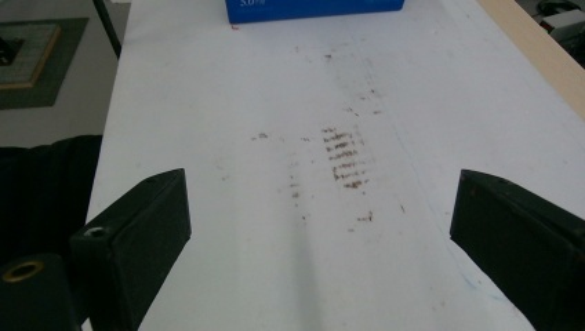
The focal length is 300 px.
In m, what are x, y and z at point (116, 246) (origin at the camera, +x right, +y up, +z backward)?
(-0.035, -0.016, -0.060)

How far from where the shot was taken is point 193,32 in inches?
15.78

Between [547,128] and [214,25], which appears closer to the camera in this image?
[547,128]

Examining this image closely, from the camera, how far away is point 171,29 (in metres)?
0.40

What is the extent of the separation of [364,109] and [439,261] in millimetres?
168

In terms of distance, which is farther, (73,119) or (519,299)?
(73,119)

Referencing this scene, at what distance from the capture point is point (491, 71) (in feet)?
1.18

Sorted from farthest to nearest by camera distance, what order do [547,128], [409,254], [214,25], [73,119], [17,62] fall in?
[17,62]
[73,119]
[214,25]
[547,128]
[409,254]

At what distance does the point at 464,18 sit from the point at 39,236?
62.2 cm

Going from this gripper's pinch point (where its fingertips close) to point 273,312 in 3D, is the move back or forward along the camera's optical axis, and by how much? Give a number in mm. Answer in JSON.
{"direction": "forward", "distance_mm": 110}

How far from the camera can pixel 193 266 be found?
0.24 meters

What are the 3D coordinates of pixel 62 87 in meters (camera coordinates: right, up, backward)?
(-0.979, 0.332, -1.271)

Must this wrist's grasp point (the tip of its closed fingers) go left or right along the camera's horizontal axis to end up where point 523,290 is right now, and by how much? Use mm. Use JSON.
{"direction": "right", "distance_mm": 47}

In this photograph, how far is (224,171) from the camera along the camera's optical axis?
0.29 metres

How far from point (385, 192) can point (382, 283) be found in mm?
80

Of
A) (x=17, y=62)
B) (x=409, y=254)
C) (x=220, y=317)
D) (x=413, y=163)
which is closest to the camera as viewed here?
(x=220, y=317)

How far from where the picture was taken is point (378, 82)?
13.79 inches

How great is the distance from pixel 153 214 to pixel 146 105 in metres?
0.30

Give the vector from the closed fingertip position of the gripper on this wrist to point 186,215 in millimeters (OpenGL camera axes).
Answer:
(-42, -9, 18)

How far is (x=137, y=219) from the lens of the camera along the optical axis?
0.224ft

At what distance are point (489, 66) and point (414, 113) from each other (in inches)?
5.21

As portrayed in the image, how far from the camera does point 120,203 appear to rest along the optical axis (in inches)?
2.92

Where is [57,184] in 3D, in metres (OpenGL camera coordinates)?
(-0.311, -0.025, -0.394)

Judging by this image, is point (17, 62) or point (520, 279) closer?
point (520, 279)

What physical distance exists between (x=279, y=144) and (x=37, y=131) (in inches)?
50.83

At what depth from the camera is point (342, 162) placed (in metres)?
0.29

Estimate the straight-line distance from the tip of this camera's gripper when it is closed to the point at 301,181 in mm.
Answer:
169
